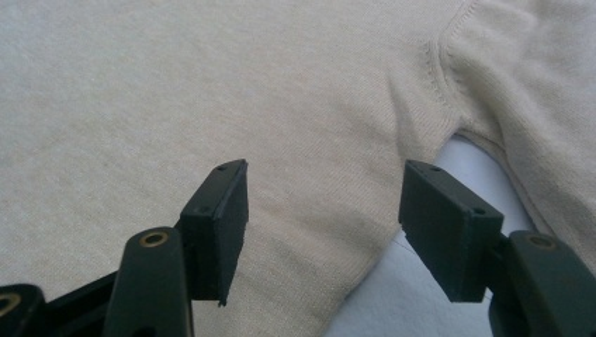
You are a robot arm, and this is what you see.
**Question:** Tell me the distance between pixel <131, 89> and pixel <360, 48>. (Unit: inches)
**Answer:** 5.5

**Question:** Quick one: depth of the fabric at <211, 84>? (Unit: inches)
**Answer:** 6.9

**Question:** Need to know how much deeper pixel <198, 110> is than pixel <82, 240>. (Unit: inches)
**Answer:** 1.6

